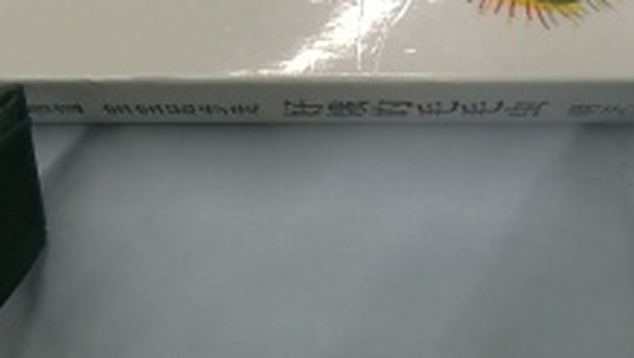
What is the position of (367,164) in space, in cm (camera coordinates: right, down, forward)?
(0.8, -0.3, 10.2)

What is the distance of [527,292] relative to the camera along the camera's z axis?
0.096 meters

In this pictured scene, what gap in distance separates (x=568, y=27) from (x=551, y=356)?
47mm

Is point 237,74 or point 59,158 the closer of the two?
point 237,74

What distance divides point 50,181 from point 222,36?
0.040m

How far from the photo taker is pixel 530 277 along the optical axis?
9.7cm

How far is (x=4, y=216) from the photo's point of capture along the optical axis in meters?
0.075

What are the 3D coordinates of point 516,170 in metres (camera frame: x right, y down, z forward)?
(0.032, -0.002, 0.102)

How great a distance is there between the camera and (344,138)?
103 mm

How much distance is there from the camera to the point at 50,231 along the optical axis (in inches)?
3.84

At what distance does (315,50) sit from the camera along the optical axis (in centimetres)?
8.3

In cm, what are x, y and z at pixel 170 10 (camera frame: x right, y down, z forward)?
(-2.0, -2.3, 8.2)

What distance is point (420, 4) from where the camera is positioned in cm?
9.0

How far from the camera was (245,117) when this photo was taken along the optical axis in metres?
0.096

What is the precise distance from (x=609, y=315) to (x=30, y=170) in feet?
0.275

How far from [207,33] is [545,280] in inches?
2.42

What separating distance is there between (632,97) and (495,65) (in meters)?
0.018

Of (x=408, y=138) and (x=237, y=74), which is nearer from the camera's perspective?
(x=237, y=74)

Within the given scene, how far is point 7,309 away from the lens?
0.095 meters

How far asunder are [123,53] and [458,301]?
59 mm
